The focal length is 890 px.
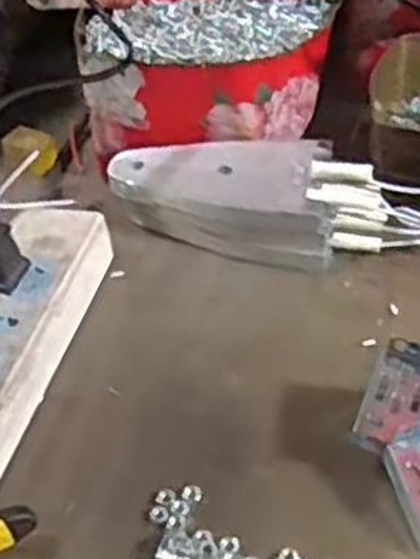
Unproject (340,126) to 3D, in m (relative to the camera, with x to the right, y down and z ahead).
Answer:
(0.092, -0.107, 0.630)

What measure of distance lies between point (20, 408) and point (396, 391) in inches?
6.92

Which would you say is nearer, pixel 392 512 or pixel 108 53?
pixel 392 512

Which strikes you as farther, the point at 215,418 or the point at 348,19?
the point at 348,19

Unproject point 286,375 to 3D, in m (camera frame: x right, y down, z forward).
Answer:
(0.039, 0.048, 0.442)

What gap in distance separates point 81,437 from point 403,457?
15.4 cm

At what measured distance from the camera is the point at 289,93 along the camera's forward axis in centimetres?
52.5

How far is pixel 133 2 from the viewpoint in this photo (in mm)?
573

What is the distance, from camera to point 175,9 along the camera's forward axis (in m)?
0.564

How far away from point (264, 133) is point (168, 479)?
23.1 centimetres

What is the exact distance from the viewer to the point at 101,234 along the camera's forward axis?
49.8 centimetres

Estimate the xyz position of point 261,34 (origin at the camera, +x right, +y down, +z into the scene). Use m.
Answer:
(0.031, -0.145, 0.540)

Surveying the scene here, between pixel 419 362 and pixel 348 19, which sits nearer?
pixel 419 362

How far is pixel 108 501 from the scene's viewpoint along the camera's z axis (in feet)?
1.295

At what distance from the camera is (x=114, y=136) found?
557 mm

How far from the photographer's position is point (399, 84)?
0.579 meters

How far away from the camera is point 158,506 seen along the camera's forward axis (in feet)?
1.270

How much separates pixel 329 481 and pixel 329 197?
17.4 cm

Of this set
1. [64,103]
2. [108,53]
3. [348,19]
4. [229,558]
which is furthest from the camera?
[64,103]

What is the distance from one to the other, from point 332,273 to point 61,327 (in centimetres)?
15.3

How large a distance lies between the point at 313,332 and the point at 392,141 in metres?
0.121

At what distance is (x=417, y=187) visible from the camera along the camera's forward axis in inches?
19.99

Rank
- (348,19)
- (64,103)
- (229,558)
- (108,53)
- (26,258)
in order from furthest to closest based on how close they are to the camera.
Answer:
(64,103) → (348,19) → (108,53) → (26,258) → (229,558)
